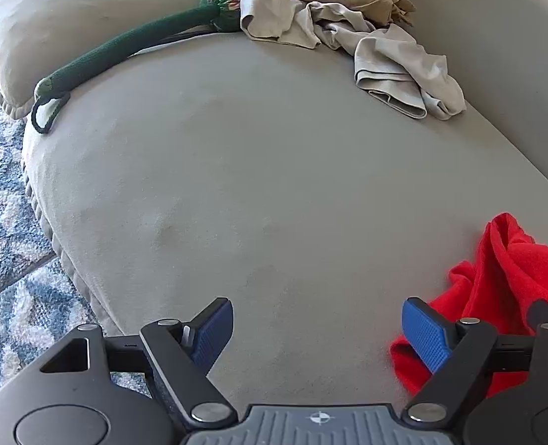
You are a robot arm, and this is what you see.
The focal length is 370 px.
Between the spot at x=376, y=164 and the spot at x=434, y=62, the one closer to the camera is the spot at x=376, y=164.
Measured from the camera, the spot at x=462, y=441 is 5 cm away.
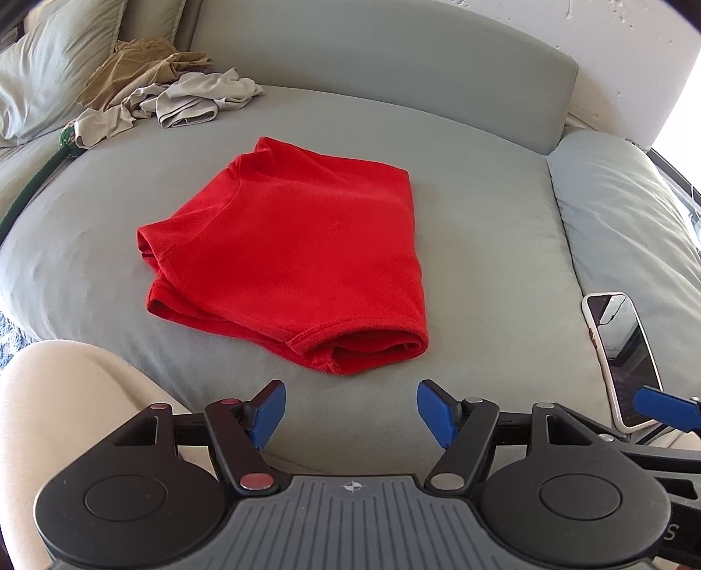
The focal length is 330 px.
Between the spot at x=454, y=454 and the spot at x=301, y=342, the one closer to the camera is the spot at x=454, y=454.
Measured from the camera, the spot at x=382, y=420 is 20 cm away.
